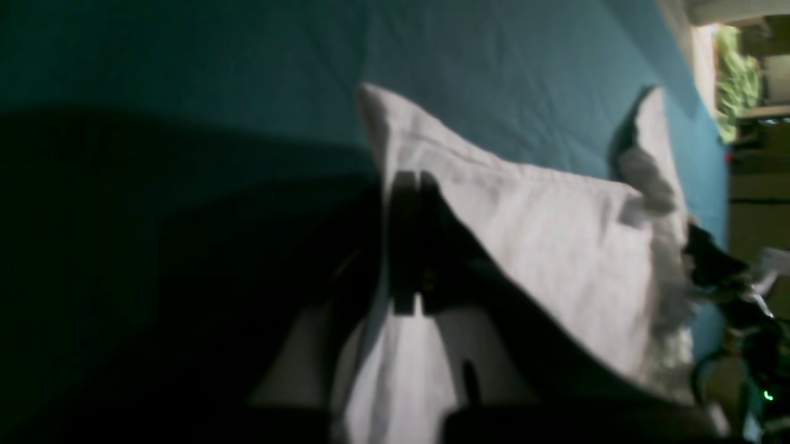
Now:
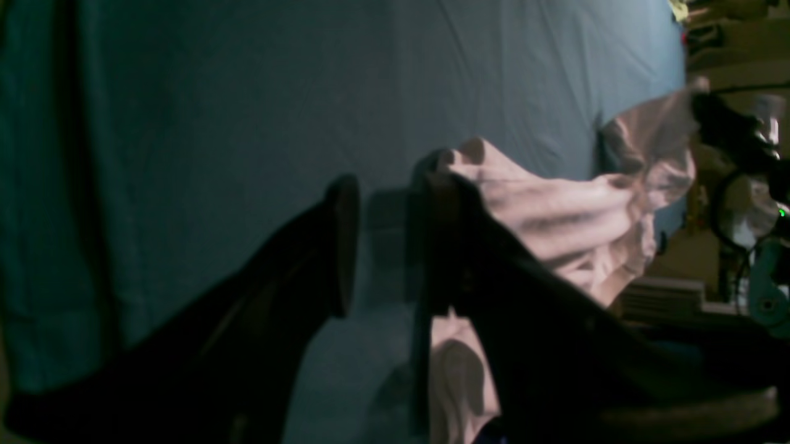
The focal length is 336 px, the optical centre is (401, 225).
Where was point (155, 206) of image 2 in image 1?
out of view
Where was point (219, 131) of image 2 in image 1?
out of view
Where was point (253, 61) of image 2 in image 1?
out of view
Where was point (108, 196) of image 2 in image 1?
out of view
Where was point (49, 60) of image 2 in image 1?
out of view
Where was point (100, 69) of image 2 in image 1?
out of view
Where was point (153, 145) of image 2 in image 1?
out of view
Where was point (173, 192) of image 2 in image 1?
out of view
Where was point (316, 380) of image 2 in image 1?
out of view
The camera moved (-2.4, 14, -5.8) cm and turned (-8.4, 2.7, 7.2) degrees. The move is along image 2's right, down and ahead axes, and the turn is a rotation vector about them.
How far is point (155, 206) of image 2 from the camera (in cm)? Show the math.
In image 1: out of view, so can't triangulate
Estimated depth ~ 12.8 cm
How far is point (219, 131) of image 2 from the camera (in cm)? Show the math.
In image 1: out of view, so can't triangulate
Estimated depth ~ 14.2 cm
